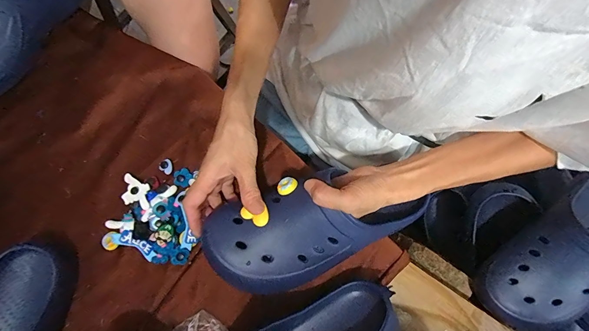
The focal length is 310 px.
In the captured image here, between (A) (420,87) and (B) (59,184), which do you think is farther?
(B) (59,184)

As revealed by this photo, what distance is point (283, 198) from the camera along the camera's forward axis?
34.3cm

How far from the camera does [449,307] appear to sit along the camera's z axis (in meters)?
0.389

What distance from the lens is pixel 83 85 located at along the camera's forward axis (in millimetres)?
459

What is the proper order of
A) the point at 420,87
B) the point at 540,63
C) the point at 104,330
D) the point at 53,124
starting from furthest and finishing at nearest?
the point at 53,124, the point at 104,330, the point at 420,87, the point at 540,63

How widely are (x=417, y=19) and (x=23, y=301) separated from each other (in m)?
0.513

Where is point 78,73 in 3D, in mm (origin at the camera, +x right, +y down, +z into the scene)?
(-329, -140, 465)

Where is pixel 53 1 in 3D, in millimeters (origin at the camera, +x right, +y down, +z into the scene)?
(-360, -246, 457)

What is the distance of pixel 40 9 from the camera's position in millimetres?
445

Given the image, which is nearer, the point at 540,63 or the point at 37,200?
the point at 540,63

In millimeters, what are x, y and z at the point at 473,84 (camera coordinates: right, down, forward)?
(131, -60, 224)

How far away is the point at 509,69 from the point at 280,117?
38.8cm

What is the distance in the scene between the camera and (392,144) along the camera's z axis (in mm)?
430

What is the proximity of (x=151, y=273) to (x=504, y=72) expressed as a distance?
0.442 m

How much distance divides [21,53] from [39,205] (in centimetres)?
22.8

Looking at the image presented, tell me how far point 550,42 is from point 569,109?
3.28 inches

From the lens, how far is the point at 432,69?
228mm

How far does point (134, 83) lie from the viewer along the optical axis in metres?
0.458

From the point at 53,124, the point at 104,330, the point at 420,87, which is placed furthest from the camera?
the point at 53,124

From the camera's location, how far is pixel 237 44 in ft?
1.185

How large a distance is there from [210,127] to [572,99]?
0.392m

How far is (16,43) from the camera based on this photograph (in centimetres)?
43.8
